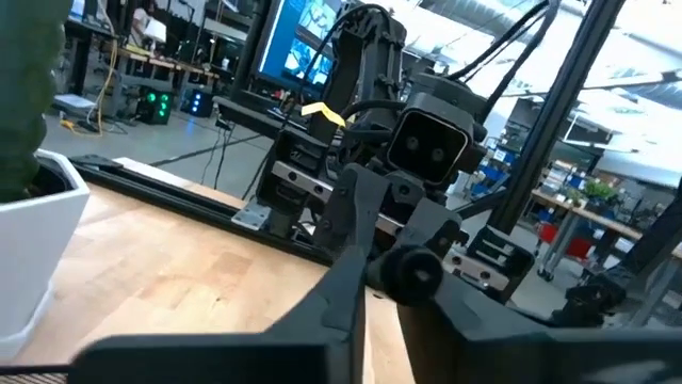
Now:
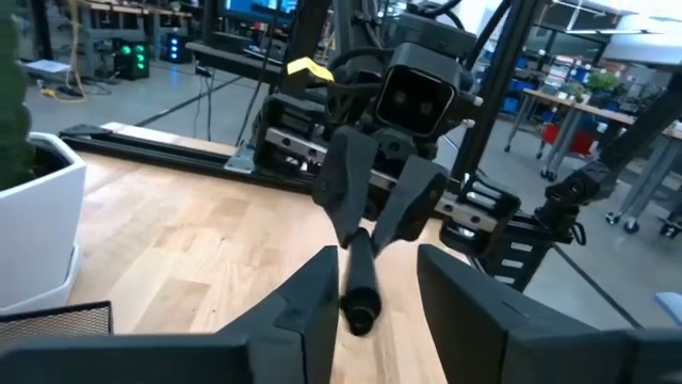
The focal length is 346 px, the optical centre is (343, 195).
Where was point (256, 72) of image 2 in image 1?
[275, 131]
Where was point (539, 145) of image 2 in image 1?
[536, 243]
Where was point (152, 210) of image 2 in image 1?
[146, 255]
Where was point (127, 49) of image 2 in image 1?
[152, 97]
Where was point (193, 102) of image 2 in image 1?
[205, 153]
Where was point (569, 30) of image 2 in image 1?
[565, 139]
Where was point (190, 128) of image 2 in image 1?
[198, 176]
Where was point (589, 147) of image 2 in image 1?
[587, 252]
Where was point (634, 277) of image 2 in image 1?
out of view
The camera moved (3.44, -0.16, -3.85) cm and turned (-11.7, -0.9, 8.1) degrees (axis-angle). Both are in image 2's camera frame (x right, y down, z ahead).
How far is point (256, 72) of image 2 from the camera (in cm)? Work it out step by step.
Match in image 1: (275, 131)
Lens distortion: small
Corrected for the turn = (275, 131) rotated by (11.7, 0.9, -8.1) degrees = (263, 65)
Parallax in x = 263 - 256 = 7 px, too small to triangulate
Depth ≈ 118.0 cm
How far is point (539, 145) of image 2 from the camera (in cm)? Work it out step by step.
Match in image 1: (536, 243)
Lens distortion: small
Corrected for the turn = (536, 243) rotated by (11.7, 0.9, -8.1) degrees = (543, 144)
Parallax in x = 543 - 539 = 4 px, too small to triangulate
Depth ≈ 516.9 cm
